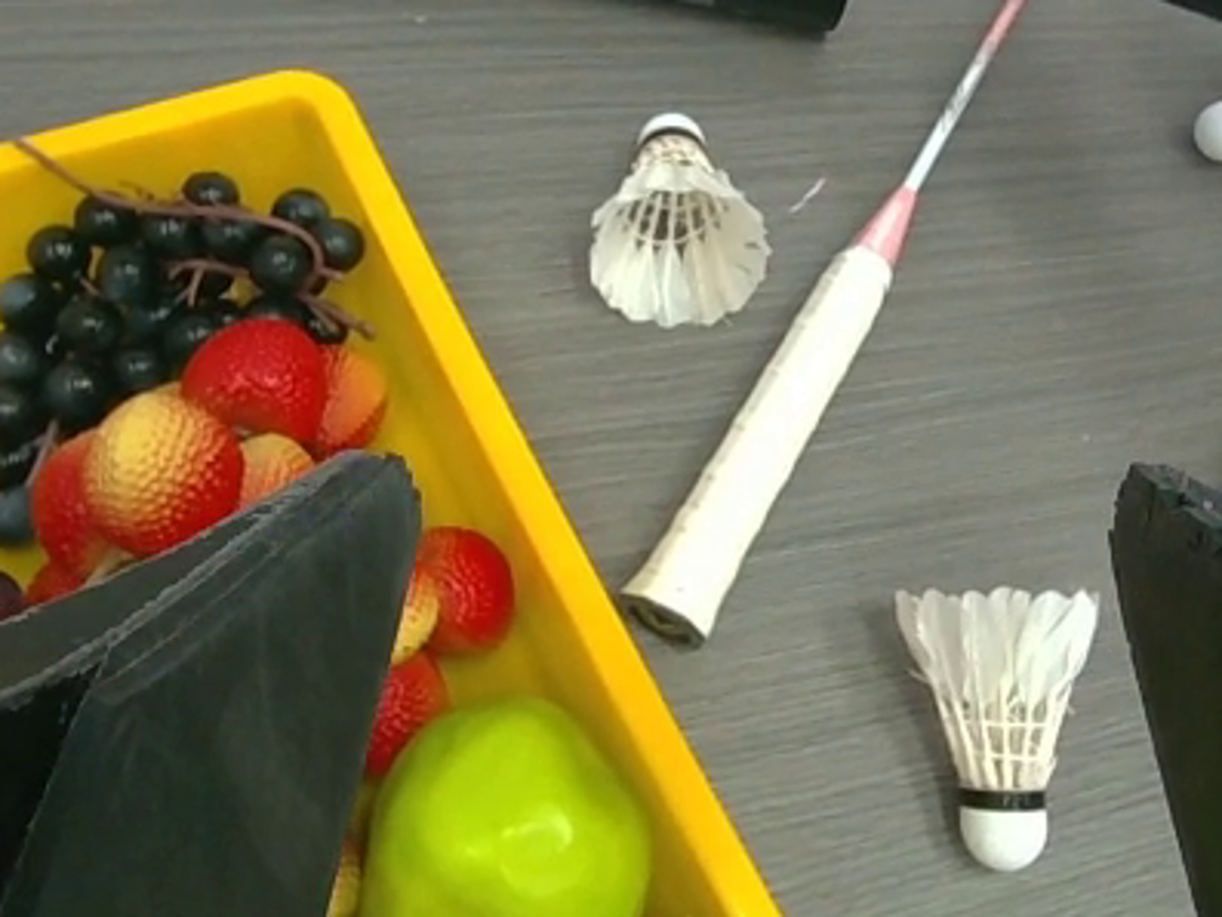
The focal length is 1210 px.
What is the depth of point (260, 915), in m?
0.106
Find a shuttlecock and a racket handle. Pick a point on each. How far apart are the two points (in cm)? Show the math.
Shuttlecock: pixel (1001, 653), depth ≈ 37.1 cm
Racket handle: pixel (678, 592), depth ≈ 37.0 cm
Difference across the image ≈ 10.1 cm
Depth difference = 37.1 − 37.0 = 0.1 cm
Total distance = √(difference across the image² + depth difference²) = √(10.1² + 0.1²) = 10.1 cm
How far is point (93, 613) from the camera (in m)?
0.095
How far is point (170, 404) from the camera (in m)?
0.289
